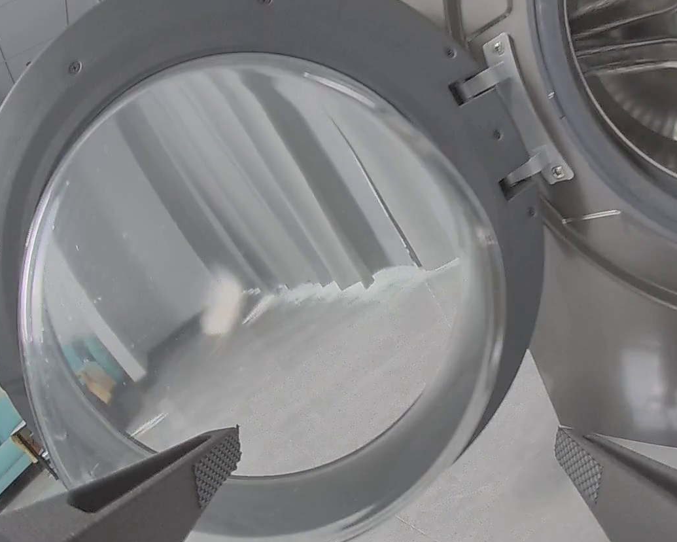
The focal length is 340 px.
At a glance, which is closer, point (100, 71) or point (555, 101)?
point (100, 71)

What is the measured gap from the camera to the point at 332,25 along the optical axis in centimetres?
19.7

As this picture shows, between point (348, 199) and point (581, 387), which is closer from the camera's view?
point (581, 387)

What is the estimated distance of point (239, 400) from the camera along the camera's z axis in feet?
4.238

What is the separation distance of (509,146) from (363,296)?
1273 millimetres

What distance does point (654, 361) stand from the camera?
253mm

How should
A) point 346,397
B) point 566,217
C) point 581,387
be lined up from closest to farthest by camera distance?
point 566,217 < point 581,387 < point 346,397

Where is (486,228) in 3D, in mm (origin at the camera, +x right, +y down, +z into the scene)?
(107, -31, 231)

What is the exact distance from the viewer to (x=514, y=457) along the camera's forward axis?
0.460m

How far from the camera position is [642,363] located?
0.874ft

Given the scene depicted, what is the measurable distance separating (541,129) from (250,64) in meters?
0.227

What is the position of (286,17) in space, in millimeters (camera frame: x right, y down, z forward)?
(-39, -166, 192)

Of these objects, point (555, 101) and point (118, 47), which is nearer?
point (118, 47)

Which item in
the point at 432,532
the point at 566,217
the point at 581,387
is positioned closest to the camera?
the point at 566,217

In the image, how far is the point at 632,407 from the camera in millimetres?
305

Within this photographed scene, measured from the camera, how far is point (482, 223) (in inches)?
9.05

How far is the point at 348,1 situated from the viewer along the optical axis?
195 mm

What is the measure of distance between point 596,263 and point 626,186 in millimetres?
79

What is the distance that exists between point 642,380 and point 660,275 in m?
0.148

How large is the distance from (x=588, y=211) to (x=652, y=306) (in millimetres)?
111

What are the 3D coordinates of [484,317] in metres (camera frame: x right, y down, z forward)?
(0.108, 0.035, 0.238)

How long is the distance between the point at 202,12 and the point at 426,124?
0.554ft

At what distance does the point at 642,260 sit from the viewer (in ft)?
0.728
